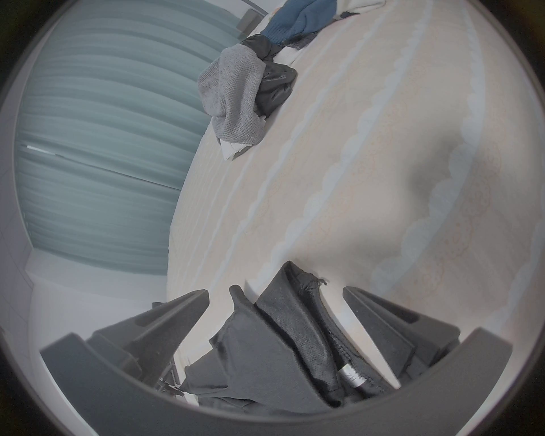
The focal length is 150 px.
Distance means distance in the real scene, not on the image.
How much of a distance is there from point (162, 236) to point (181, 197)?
1.037 meters

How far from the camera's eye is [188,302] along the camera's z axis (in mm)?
67

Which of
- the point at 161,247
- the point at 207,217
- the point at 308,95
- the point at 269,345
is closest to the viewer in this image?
the point at 269,345

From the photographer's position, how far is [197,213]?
16.89 inches

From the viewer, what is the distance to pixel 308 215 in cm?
12.5

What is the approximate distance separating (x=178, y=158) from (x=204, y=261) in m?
1.306

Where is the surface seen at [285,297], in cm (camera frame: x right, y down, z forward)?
(1.0, 6.3, 10.9)

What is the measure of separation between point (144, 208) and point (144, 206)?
3.1 centimetres

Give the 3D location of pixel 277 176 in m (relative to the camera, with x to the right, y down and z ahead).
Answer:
(0.006, -0.049, 0.167)

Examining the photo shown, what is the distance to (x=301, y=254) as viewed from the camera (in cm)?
12.3

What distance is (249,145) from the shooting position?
237 millimetres

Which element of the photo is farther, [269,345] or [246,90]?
[246,90]

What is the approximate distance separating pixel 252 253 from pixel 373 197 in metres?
0.140

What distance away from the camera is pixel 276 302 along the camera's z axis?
115 mm

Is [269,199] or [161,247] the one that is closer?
[269,199]

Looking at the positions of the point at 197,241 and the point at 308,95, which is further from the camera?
the point at 197,241

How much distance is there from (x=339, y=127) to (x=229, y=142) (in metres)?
0.181

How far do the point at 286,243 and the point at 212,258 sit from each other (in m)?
0.193

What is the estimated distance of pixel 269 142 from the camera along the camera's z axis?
7.78 inches

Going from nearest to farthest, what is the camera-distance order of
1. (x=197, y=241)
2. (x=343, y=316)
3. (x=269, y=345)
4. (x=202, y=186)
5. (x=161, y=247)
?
(x=343, y=316)
(x=269, y=345)
(x=197, y=241)
(x=202, y=186)
(x=161, y=247)

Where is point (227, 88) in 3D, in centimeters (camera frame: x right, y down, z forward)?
(-6.3, -18.1, 15.9)

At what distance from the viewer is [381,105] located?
85 mm

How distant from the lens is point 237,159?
0.891 feet
